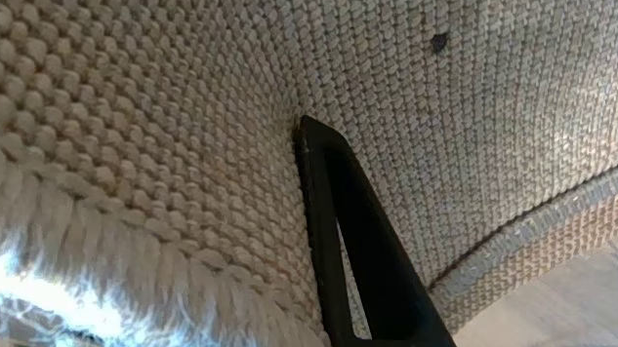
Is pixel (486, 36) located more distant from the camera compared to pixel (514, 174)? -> No
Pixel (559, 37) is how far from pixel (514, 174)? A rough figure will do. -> 3 cm
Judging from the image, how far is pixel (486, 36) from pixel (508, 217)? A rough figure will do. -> 5 cm
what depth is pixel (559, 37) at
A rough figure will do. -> 14 cm
